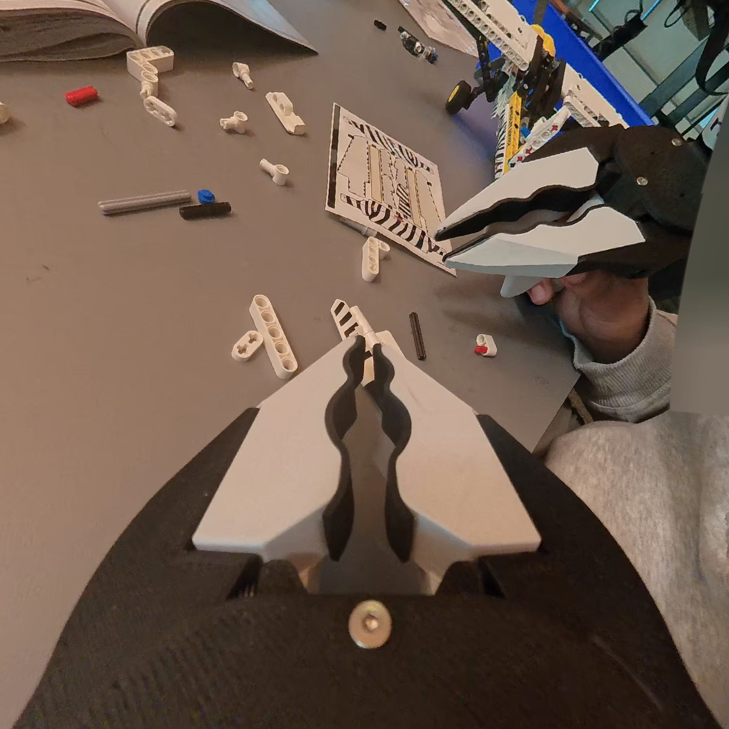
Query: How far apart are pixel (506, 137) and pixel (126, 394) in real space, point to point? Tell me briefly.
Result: About 37.2 centimeters.
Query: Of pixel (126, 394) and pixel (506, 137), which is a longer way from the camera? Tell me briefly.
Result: Pixel (506, 137) is the more distant one.
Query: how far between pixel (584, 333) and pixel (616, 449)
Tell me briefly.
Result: That's roughly 8.9 centimeters.
